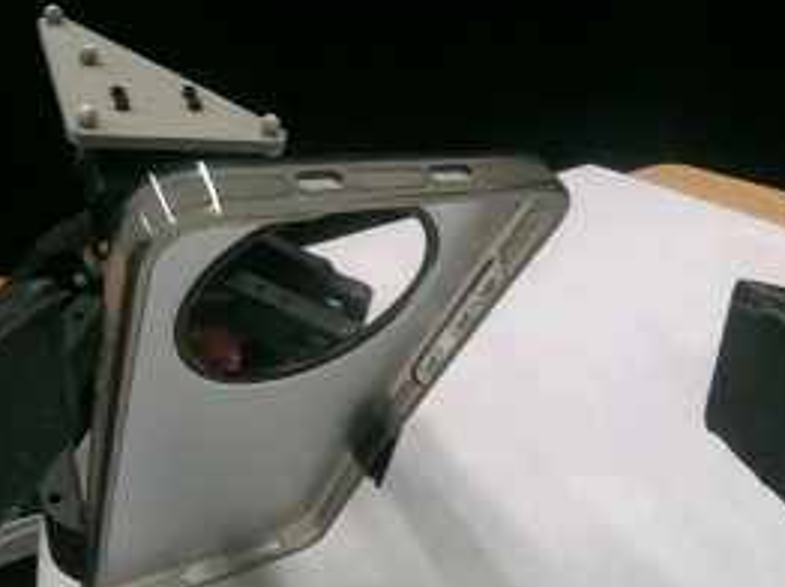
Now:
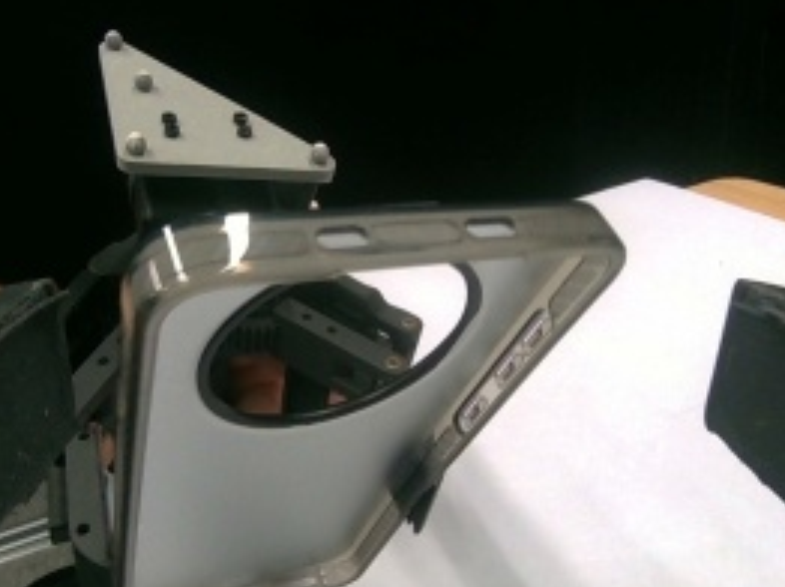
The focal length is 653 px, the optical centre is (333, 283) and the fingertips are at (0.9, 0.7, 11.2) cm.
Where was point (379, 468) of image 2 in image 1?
[340, 424]
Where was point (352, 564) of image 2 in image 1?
[314, 526]
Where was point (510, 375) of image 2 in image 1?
[465, 325]
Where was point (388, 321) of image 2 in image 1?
[339, 290]
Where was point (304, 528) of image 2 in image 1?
[269, 489]
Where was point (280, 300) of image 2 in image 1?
[238, 268]
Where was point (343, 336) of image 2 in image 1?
[297, 305]
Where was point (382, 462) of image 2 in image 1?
[343, 418]
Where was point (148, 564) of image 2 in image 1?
[120, 531]
